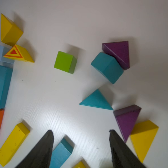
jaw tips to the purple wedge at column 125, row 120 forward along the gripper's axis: 1.7 inches
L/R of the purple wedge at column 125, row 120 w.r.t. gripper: Right
